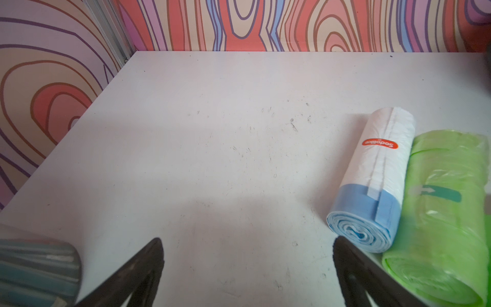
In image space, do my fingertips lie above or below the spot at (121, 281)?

above

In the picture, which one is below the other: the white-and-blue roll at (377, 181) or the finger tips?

the finger tips

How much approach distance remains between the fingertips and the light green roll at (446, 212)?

approx. 0.024 meters

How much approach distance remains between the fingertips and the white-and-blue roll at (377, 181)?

approx. 0.051 meters

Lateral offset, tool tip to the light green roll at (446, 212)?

0.137 meters to the right

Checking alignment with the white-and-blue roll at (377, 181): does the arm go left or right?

right

